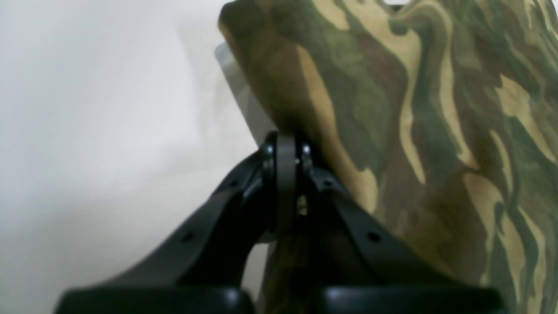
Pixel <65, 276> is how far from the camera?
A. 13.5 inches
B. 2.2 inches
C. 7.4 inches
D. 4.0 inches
D. 4.0 inches

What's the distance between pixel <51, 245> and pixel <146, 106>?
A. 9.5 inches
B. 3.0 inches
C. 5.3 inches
B. 3.0 inches

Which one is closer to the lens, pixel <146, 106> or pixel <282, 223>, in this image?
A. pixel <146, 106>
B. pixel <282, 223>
B. pixel <282, 223>

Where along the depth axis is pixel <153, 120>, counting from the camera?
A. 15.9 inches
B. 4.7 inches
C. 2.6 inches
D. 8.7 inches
B. 4.7 inches

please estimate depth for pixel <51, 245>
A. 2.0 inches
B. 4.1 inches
B. 4.1 inches

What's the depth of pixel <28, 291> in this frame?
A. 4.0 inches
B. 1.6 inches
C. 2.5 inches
A. 4.0 inches

